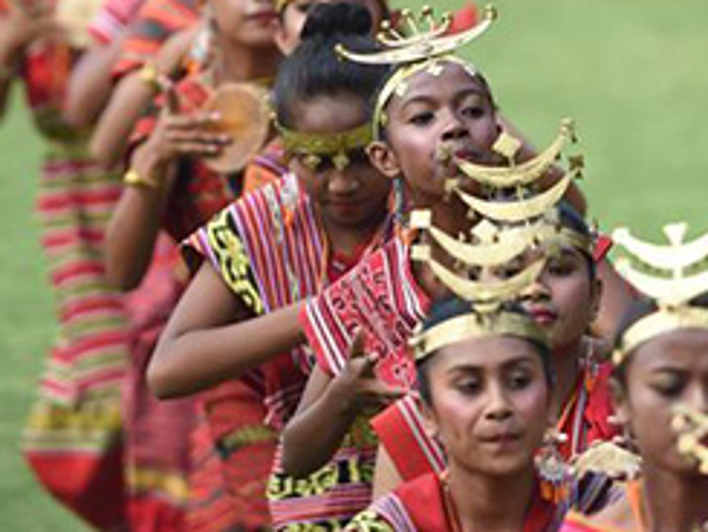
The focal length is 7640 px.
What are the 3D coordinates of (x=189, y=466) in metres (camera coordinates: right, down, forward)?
(-0.43, 0.52, 19.97)

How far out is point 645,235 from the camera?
26.1 metres

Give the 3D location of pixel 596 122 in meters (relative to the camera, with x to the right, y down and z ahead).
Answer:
(0.97, -0.57, 30.62)

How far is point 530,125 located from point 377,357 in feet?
53.5

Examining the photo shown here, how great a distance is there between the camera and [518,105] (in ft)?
101

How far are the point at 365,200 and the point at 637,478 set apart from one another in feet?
10.7

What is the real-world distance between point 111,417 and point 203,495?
2.50 meters

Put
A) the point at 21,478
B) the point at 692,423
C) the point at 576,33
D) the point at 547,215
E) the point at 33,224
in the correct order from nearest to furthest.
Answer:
1. the point at 692,423
2. the point at 547,215
3. the point at 21,478
4. the point at 33,224
5. the point at 576,33

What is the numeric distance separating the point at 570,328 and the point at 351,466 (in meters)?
1.79

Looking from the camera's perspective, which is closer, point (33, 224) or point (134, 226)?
point (134, 226)

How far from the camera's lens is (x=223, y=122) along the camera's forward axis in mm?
16768

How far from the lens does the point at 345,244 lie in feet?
48.0

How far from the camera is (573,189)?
1397 cm

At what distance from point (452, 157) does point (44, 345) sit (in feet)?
39.6

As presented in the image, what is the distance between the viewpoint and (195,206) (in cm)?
1766

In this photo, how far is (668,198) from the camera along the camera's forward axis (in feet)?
92.0

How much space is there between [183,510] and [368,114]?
542 centimetres

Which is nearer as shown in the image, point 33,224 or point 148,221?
point 148,221

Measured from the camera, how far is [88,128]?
20736 mm

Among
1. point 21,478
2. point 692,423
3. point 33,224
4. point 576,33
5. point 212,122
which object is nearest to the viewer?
point 692,423

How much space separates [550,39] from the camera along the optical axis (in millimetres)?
33721

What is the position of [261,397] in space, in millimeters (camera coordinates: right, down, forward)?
(-198, 282, 16384)

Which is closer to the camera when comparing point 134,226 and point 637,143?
point 134,226
